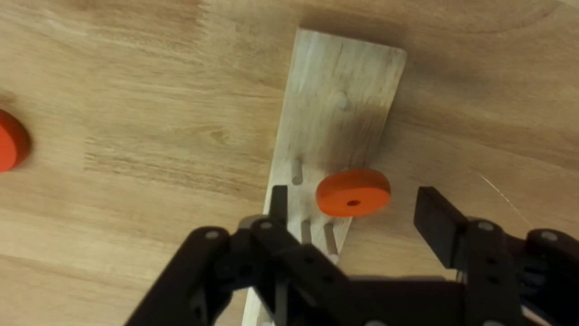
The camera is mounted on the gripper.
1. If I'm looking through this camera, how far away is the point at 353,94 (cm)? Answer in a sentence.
The point at 353,94 sits 16.5 cm from the camera.
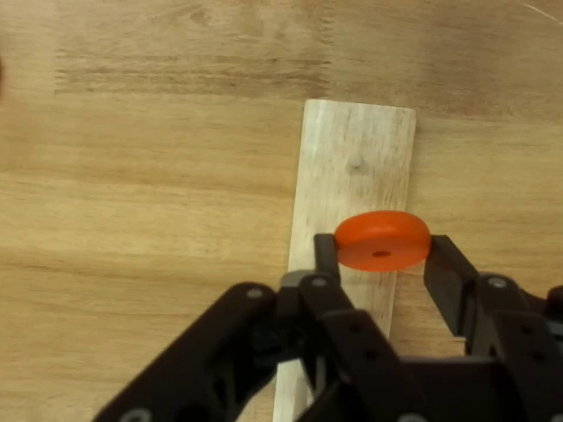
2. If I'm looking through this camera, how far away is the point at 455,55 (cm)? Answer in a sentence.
The point at 455,55 sits 21.0 cm from the camera.
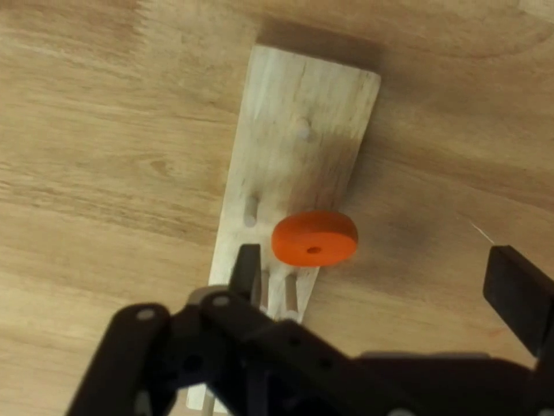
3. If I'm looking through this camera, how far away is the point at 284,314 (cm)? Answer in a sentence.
The point at 284,314 sits 21.8 cm from the camera.
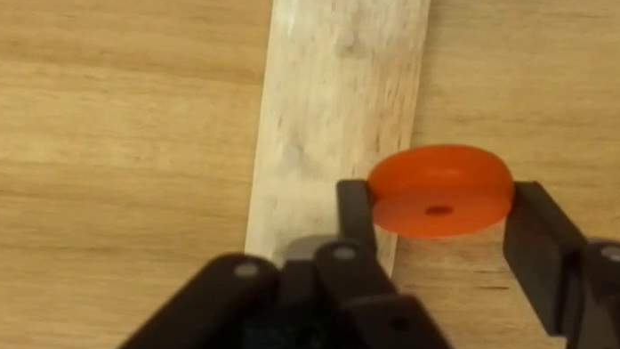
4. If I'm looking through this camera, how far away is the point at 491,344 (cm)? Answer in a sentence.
The point at 491,344 sits 25.3 cm from the camera.
